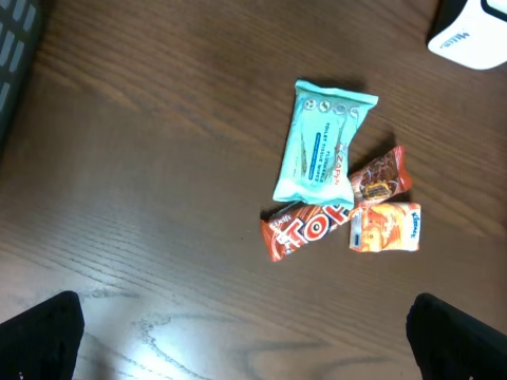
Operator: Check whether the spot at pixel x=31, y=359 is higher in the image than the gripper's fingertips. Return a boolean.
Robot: False
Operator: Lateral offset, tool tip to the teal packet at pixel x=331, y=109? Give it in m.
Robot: 0.089 m right
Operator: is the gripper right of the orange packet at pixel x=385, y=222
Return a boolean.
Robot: False
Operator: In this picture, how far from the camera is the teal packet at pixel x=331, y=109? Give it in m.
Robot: 0.346 m
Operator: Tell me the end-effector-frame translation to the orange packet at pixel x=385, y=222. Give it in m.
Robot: 0.154 m right / 0.122 m down / 0.248 m forward
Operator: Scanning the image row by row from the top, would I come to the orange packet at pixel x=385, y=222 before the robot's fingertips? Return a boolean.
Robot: True
